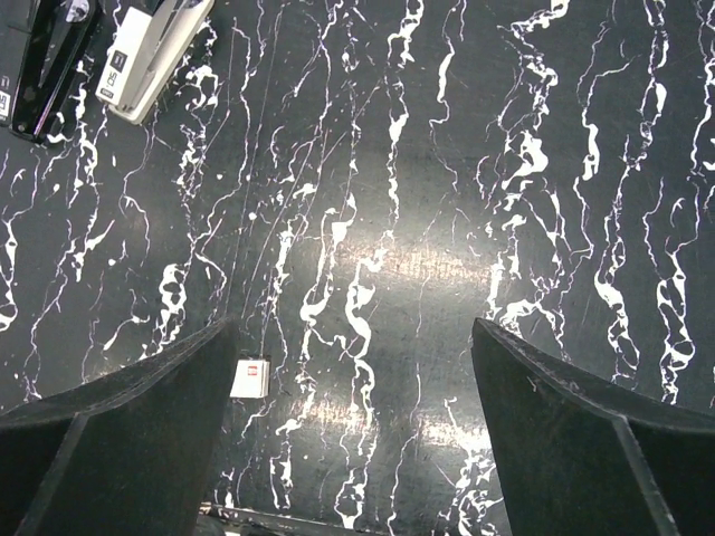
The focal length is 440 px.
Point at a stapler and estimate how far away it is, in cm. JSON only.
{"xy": [45, 55], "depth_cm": 39.2}
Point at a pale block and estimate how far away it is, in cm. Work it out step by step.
Position in the image: (250, 379)
Opposite edges: (250, 360), (250, 396)
Span in pixels = 396 - 360 = 36 px
True span: about 3.1 cm
Depth = focal length * true span / span in pixels = 440 * 3.1 / 36 = 37.9 cm
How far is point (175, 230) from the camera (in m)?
0.401
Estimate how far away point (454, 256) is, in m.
0.391
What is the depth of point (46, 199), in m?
0.407
